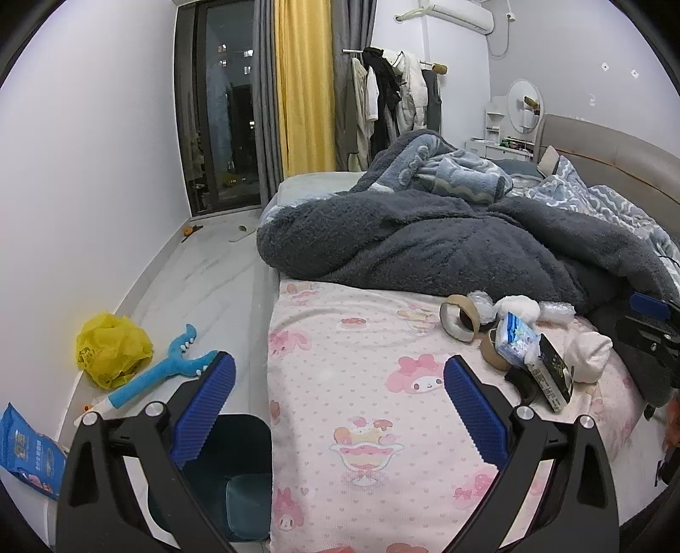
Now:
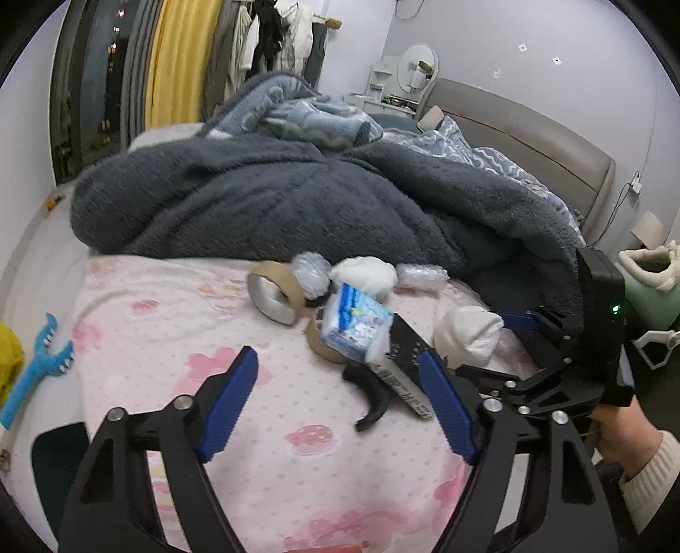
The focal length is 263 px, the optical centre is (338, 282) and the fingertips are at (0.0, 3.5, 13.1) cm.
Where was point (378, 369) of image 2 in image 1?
[533, 368]
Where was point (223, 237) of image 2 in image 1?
[414, 276]
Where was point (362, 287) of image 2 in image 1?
[519, 316]
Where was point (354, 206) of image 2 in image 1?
[508, 256]
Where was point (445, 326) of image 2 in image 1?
[572, 348]
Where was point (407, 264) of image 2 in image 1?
[546, 302]
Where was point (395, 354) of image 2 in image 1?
[543, 358]
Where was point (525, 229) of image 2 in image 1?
[629, 268]
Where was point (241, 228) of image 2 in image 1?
[428, 270]
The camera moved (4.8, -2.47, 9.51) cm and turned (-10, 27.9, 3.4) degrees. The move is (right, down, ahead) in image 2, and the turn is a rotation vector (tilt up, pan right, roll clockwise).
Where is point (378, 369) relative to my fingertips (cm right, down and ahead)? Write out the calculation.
Same point in image 1: (533, 368)
Lens distortion: too large to triangulate
Depth: about 16.7 cm
Right of the camera: about 2.7 cm
Down from the camera: about 5.8 cm
Offset = (right, down, depth) - fingertips = (2.7, 5.8, 16.7) - (0.0, 3.5, 13.1) = (2.7, 2.3, 3.6) cm
Between the fingers? no
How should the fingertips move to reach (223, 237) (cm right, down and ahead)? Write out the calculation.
Same point in image 1: (414, 276)
Lens distortion: too large to triangulate
Depth: about 25.3 cm
Right of the camera: about -12.0 cm
Down from the camera: about -4.7 cm
Offset = (right, down, depth) - fingertips = (-12.0, -4.7, 25.3) - (0.0, 3.5, 13.1) = (-12.0, -8.2, 12.2) cm
Between the fingers? no
